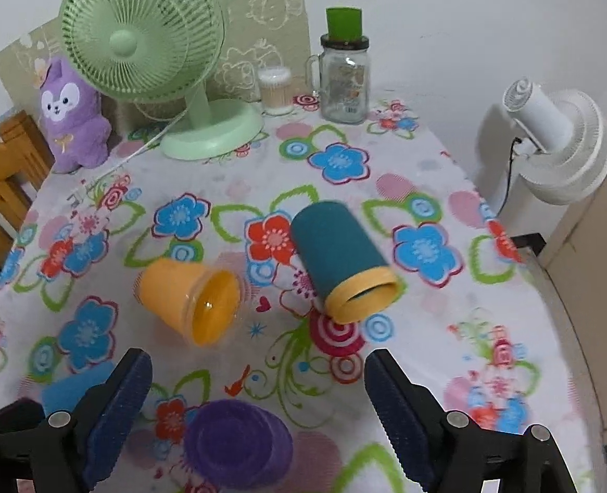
Along the viewing direction, how far away is the spot at pixel x=222, y=200? In millimeters, please. Leave out the unit. -> 388
130 millimeters — is the spot at pixel x=507, y=408 closer than that to the camera? -> No.
Looking at this photo, what's the depth of the spot at pixel x=400, y=138? In millimeters, please. Leave out the unit. -> 466
If I'm looking through this camera, how far away is the spot at pixel x=427, y=50? In millimeters, please. Leave out the unit. -> 536
